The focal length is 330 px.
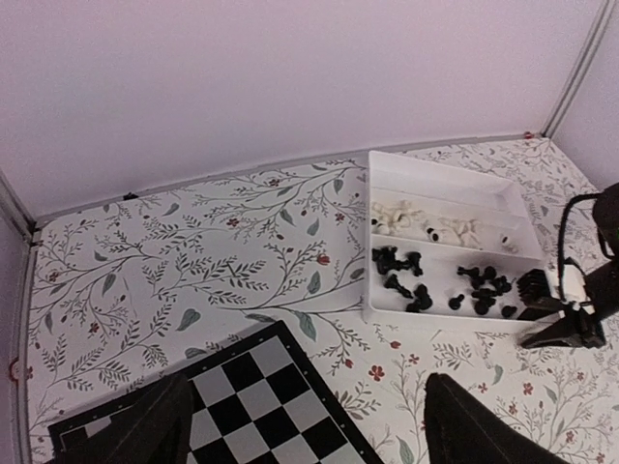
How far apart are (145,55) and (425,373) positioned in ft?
1.578

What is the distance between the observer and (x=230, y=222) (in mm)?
425

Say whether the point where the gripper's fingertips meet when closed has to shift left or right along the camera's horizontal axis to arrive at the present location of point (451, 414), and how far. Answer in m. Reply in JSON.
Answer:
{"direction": "right", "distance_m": 0.042}

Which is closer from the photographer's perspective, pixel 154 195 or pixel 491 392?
pixel 491 392

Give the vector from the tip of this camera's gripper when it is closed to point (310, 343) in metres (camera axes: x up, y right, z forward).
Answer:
(-0.070, 0.004, 0.238)

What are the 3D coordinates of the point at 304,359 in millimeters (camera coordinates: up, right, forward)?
(-129, -2, 305)

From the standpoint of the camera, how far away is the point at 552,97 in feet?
2.069

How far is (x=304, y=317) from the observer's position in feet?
1.151

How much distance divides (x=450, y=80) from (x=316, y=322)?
18.22 inches

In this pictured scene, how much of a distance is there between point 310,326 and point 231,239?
0.489ft

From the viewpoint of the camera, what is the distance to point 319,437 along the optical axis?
0.843 ft

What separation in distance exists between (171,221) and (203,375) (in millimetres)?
216

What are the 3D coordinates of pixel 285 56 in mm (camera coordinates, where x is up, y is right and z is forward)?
(223, -27, 391)

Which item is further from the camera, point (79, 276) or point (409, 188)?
point (409, 188)

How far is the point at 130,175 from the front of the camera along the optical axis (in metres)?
0.439

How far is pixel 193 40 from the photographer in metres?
0.332

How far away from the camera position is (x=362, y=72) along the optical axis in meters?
0.447

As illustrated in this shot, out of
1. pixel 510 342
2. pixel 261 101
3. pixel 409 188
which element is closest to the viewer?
pixel 510 342

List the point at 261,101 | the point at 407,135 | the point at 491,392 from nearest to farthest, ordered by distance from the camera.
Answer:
the point at 491,392, the point at 261,101, the point at 407,135

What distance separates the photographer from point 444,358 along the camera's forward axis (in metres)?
0.328

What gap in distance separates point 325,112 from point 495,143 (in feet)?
1.323

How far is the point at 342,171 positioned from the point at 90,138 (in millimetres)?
375

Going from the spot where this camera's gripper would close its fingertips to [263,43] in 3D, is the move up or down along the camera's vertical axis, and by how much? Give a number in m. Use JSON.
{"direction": "up", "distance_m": 0.281}

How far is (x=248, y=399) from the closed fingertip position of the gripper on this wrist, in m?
0.218

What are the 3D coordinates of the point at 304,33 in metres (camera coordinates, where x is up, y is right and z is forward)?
(0.248, -0.003, 0.373)

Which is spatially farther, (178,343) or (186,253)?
(186,253)

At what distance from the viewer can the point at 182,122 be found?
16.18 inches
